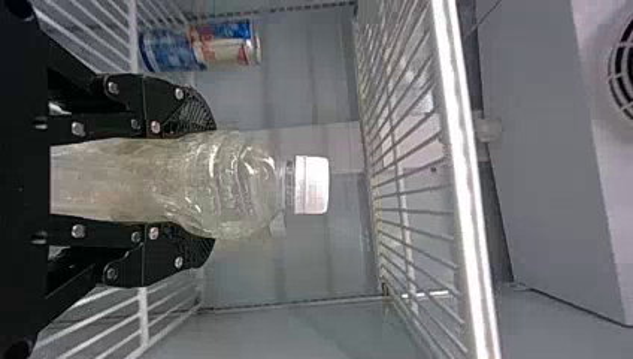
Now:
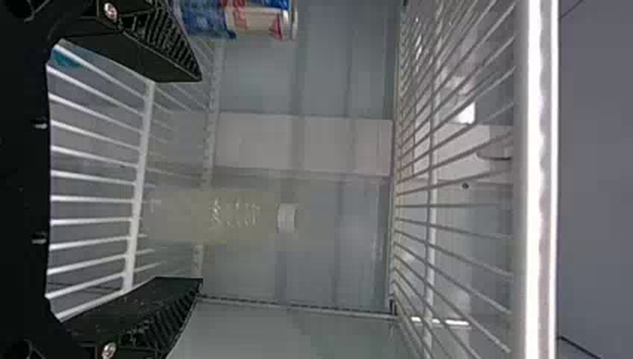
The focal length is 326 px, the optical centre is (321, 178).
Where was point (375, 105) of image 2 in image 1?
[341, 110]
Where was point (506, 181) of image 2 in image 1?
hidden
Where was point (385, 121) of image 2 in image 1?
[353, 123]
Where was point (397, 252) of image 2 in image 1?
[382, 239]
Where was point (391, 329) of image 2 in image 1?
[386, 308]
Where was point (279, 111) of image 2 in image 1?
[255, 127]
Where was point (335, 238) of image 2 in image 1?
[324, 236]
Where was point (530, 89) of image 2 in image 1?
[447, 96]
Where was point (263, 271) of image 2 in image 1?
[262, 277]
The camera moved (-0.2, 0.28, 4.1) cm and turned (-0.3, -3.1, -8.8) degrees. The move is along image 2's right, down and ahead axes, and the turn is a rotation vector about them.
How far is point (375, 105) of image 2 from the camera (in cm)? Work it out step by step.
In image 1: (341, 110)
Lens distortion: small
Without the rotation = (341, 110) rotated by (0.3, 3.1, 8.8) degrees = (369, 113)
Parallax in y = 113 - 105 = 8 px, too small to triangulate
Depth by eye: about 49.9 cm
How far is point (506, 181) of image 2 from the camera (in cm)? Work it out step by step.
In image 1: hidden, so can't triangulate
Depth by eye: about 45.7 cm
